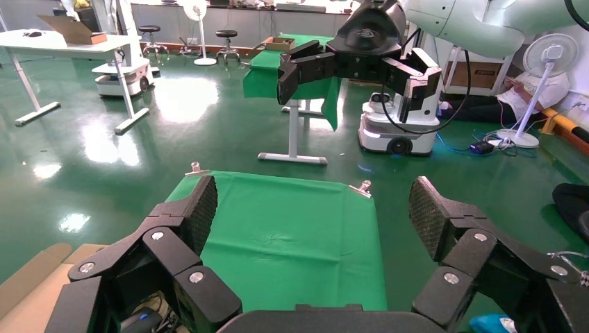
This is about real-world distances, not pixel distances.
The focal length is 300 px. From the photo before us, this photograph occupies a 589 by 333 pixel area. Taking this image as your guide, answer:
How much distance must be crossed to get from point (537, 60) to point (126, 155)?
3.422 meters

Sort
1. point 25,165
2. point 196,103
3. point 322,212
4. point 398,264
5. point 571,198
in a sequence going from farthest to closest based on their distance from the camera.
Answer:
point 196,103, point 25,165, point 571,198, point 398,264, point 322,212

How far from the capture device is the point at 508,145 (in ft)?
8.757

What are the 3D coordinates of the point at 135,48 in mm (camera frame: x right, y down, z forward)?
(-1884, -1439, 3529)

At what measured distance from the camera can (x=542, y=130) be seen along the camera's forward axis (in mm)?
2970

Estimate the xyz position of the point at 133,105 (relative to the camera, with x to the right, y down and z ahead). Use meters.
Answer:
(-1.783, -0.717, 3.304)

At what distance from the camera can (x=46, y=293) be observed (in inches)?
22.68

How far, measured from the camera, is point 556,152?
2652 mm

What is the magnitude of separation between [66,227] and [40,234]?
5.05 inches

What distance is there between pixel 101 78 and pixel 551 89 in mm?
4598

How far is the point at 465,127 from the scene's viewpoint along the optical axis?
117.97 inches

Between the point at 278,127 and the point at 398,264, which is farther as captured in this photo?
the point at 278,127

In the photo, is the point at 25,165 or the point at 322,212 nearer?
the point at 322,212

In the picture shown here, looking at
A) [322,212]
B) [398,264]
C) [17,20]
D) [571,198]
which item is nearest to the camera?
[322,212]

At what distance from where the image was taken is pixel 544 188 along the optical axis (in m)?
2.176

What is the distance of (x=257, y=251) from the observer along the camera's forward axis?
0.705 m

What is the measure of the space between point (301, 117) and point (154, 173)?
4.933 feet

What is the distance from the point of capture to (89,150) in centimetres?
252.5

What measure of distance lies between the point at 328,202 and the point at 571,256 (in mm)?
1677

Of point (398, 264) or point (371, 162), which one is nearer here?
point (398, 264)

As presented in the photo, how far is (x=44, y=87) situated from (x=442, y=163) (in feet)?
14.677

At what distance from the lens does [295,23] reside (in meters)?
4.636

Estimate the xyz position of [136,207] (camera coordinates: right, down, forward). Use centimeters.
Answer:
(-104.4, 24.8, 197.8)
